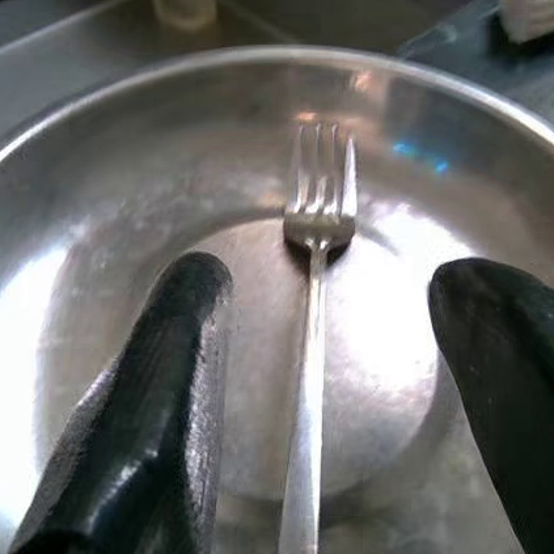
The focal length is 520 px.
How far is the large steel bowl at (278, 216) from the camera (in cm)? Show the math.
Real size ≈ 13.1 cm
Edges: (278, 47), (279, 508)
Apparent size = √((279 − 278)² + (508 − 47)²) = 461 px
Distance = focal length × real size ÷ apparent size = 520 × 13.1 ÷ 461 = 14.8 cm
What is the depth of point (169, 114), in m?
0.162
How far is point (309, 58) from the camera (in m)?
0.162
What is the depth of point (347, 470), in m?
0.124
